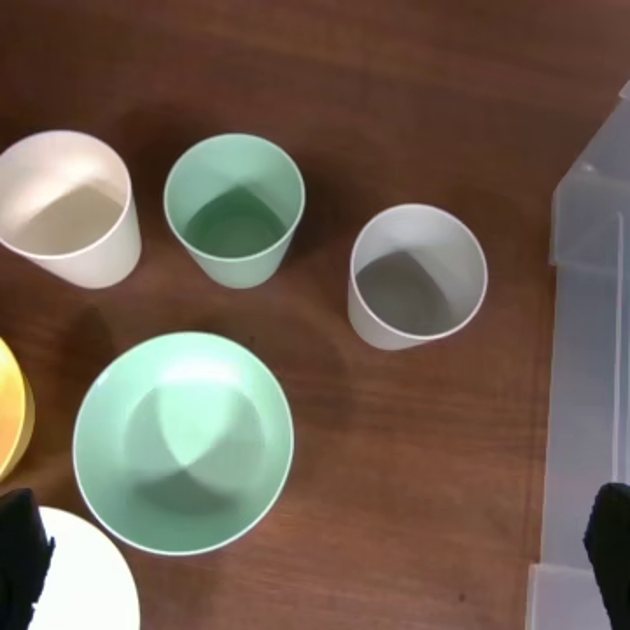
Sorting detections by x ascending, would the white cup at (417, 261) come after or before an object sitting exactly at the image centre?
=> after
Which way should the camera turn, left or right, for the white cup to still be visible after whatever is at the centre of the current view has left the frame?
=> right
